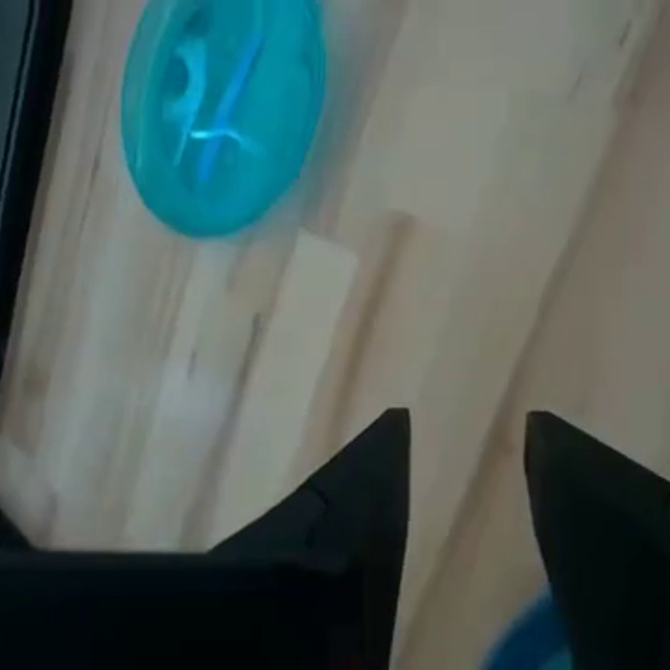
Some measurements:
fingers -> the cyan plate seen at (224, 101): lateral, vertical, depth? Spell it out.
Twelve centimetres left, seven centimetres up, twenty-five centimetres forward.

